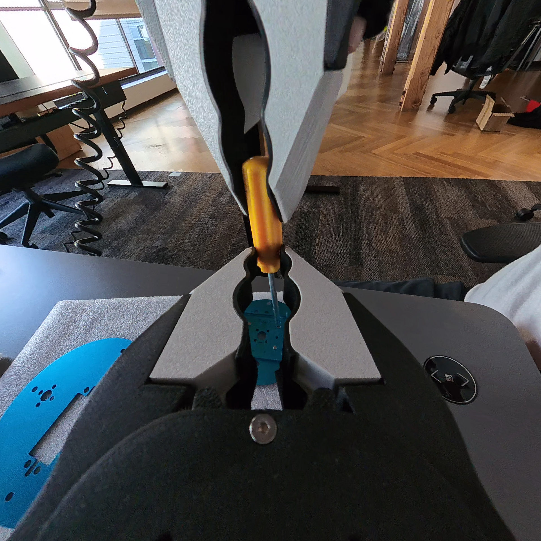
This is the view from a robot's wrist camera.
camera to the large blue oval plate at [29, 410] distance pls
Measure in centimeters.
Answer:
Approximately 18.0 centimeters.
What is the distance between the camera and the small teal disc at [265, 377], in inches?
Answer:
Approximately 7.1 inches.
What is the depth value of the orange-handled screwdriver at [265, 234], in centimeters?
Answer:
Approximately 12.6 centimeters.
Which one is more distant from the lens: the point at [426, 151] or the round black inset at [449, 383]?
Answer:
The point at [426, 151].
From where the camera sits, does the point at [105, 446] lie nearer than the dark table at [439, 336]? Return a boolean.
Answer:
True
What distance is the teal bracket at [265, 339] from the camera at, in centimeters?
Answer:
Approximately 20.1 centimeters.
